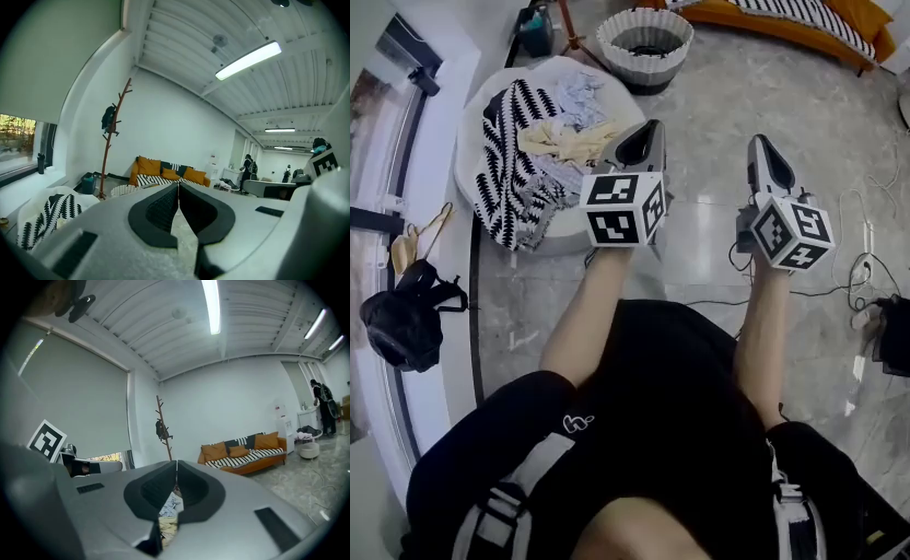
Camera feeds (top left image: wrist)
Q1. The spot at 190,120: more than 3 m from the lens or not?
A1. no

Q2. Is the spot at 199,123 at a shallower depth than the spot at 111,108?
A2. no

Q3. In terms of distance from the camera, does the spot at 224,156 exceed the spot at 172,145?
A3. yes

Q4. How far back from the lens is the spot at 175,125 (m)? Just the number.
A4. 2.14

Q5. distance from camera to the spot at 208,173 (m)? Just the number.
A5. 2.36

